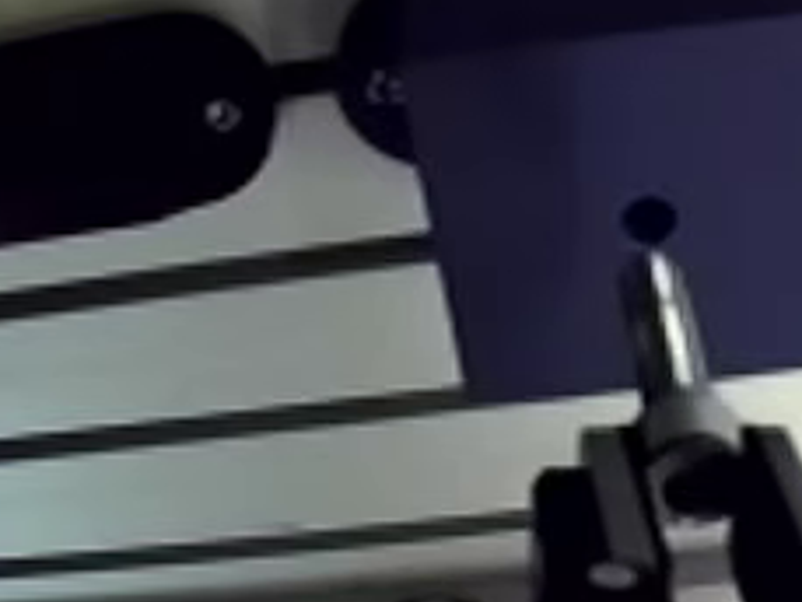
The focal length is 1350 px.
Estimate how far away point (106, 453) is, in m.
0.367
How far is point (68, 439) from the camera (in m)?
0.370
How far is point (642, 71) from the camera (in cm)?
21.0
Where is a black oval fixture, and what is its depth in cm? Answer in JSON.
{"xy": [54, 131], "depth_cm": 28.3}
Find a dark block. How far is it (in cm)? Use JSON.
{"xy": [558, 47], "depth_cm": 20.8}
